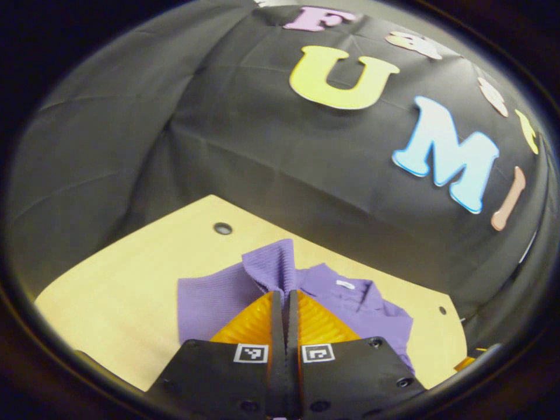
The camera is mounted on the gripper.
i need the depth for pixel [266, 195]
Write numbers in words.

Twenty-six inches.

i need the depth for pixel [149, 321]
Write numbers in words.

Eight inches.

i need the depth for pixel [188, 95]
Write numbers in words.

Twenty-five inches.

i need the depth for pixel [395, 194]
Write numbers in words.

Nineteen inches.

